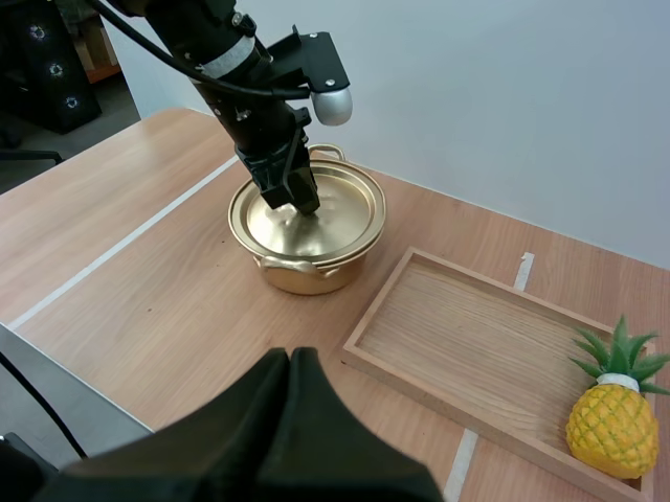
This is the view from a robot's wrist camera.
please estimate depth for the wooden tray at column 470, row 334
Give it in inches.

16.3 inches

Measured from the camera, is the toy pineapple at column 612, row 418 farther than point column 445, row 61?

No

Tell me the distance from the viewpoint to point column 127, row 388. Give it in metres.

0.373 metres

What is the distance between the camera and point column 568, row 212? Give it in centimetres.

50.9 centimetres

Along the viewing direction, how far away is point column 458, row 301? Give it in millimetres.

441 millimetres

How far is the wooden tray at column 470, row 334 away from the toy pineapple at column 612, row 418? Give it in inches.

5.5 inches

